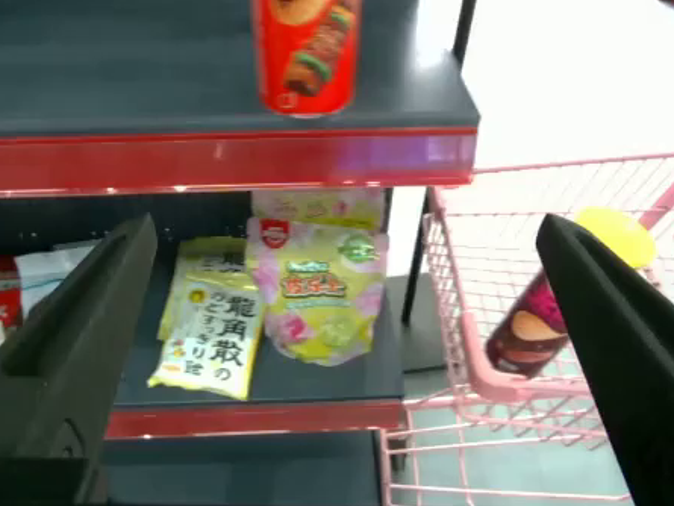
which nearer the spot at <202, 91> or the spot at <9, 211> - the spot at <202, 91>
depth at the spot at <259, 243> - 59.9 cm
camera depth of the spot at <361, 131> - 34.5 cm
